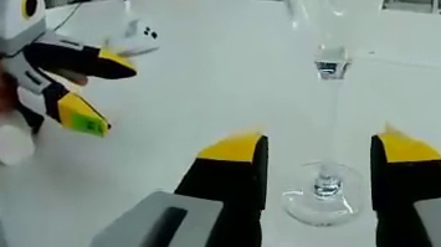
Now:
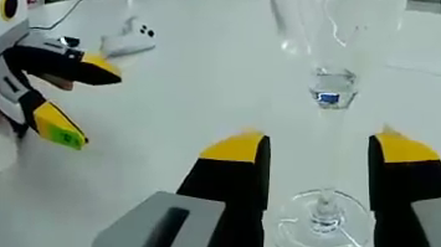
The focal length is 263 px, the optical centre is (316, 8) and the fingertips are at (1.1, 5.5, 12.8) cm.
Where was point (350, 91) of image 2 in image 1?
[345, 60]
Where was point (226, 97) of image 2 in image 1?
[231, 90]
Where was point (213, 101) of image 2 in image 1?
[219, 93]
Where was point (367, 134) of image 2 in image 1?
[369, 133]
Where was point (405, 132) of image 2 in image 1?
[406, 130]
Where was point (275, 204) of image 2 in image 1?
[279, 174]
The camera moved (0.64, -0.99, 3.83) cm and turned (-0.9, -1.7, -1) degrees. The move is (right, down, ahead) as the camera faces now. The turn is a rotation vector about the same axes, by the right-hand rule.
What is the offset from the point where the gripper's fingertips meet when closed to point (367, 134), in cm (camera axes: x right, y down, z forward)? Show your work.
Match in image 1: (369, 133)
Lens distortion: too large to triangulate
Estimated depth ≈ 26.6 cm
Right of the camera ≈ 5.7 cm
Down from the camera ≈ 14.0 cm
From the fingertips = (right, down, depth) - fingertips = (5.7, 14.0, 26.6) - (1.1, 5.5, 12.8) = (4.6, 8.5, 13.8) cm
Between the fingers? no
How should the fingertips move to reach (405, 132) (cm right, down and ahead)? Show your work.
Match in image 1: (406, 130)
Lens distortion: too large to triangulate
Estimated depth ≈ 26.6 cm
Right of the camera ≈ 10.2 cm
Down from the camera ≈ 14.2 cm
From the fingertips = (right, down, depth) - fingertips = (10.2, 14.2, 26.6) - (1.1, 5.5, 12.8) = (9.1, 8.7, 13.8) cm
Between the fingers? no
